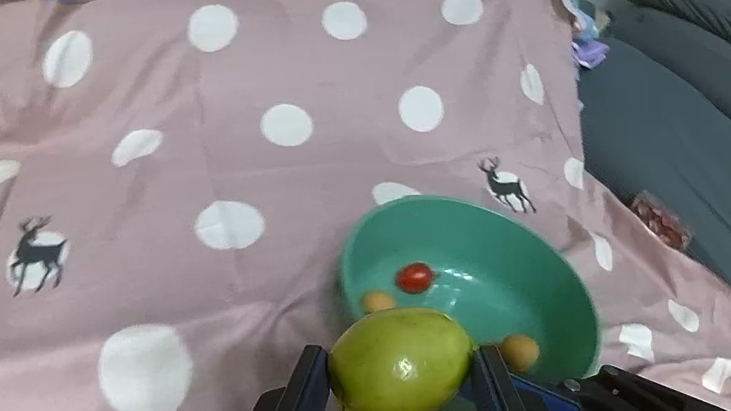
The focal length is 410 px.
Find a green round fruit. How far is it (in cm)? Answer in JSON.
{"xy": [400, 370], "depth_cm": 10.5}
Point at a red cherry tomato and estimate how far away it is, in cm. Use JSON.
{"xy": [414, 276], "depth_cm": 35.9}
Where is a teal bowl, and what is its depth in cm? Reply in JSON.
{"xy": [565, 274], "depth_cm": 33.7}
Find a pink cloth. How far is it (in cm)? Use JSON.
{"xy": [208, 168], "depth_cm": 40.9}
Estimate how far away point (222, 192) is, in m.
0.39
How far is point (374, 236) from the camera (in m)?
0.33
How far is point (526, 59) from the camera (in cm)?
58.1
